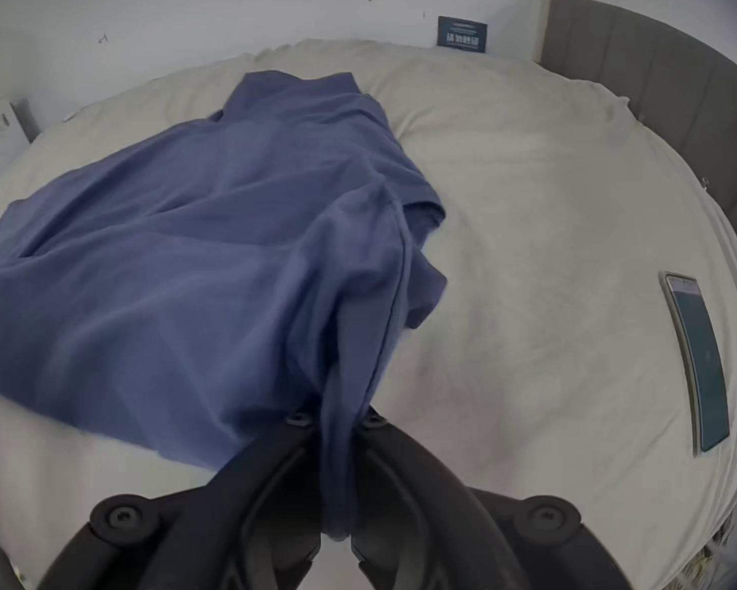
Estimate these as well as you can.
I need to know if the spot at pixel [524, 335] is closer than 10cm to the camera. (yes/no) no
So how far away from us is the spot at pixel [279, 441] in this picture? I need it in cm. 7.5cm
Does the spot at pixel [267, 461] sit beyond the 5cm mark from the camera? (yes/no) yes
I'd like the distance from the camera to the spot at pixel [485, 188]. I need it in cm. 20.7cm
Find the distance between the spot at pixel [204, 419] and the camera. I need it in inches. 4.2in
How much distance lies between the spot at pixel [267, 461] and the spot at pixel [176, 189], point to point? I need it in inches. 8.4in
